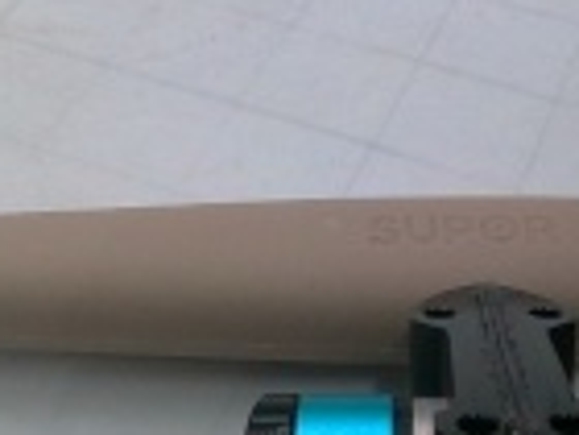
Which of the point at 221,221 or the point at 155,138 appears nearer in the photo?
the point at 221,221

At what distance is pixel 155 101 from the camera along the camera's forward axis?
5.99 inches

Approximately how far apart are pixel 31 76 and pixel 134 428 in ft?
0.23

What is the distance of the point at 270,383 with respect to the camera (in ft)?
0.33

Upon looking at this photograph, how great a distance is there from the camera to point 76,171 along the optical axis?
0.470 feet

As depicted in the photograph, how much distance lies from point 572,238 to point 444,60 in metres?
0.06

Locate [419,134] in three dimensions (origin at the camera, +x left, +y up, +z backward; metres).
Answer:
(-0.021, 0.013, -0.143)

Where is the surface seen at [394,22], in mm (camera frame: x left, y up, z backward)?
(-19, 34, -160)

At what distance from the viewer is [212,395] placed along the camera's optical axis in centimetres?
10.2

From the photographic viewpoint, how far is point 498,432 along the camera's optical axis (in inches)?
2.84

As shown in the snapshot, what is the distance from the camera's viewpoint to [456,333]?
0.09m

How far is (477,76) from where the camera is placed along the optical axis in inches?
5.90

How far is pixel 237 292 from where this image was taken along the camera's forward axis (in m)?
0.10

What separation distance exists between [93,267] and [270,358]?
0.86 inches

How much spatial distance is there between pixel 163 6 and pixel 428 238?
8.6cm

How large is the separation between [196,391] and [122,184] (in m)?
0.05

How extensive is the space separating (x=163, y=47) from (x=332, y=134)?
3.6 cm

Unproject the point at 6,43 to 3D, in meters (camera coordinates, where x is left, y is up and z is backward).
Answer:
(0.048, 0.029, -0.164)

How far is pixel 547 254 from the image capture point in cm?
9.7
